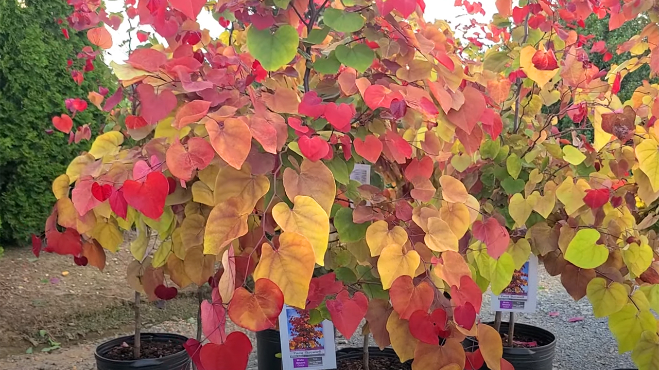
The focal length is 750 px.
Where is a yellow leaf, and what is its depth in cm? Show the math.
Location: (289, 267)
Endpoints: (282, 232), (296, 306)
Apparent size = √((296 − 282)² + (306 − 232)²) = 75 px
True size ≈ 12.2 cm
Depth = focal length × true size / apparent size = 750 × 12.2 / 75 = 122.0 cm
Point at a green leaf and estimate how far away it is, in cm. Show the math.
Location: (273, 46)
Endpoints: (247, 46), (296, 46)
Apparent size = 296 − 247 = 49 px
True size ≈ 9.8 cm
Depth = focal length × true size / apparent size = 750 × 9.8 / 49 = 150.0 cm
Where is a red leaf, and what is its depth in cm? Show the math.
Location: (257, 306)
Endpoints: (232, 320), (280, 292)
Apparent size = √((280 − 232)² + (320 − 292)²) = 56 px
True size ≈ 9.0 cm
Depth = focal length × true size / apparent size = 750 × 9.0 / 56 = 120.5 cm
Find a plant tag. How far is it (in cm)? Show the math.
Location: (306, 341)
Endpoints: (281, 310), (327, 368)
Apparent size = √((327 − 281)² + (368 − 310)²) = 74 px
True size ≈ 17.2 cm
Depth = focal length × true size / apparent size = 750 × 17.2 / 74 = 174.3 cm
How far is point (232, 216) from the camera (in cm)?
132.4
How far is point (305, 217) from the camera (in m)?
1.263
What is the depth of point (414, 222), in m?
1.569
